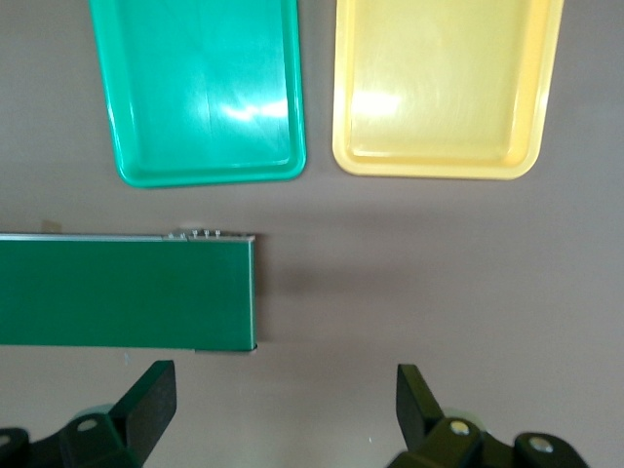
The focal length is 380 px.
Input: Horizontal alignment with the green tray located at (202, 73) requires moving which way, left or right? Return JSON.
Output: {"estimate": "left"}
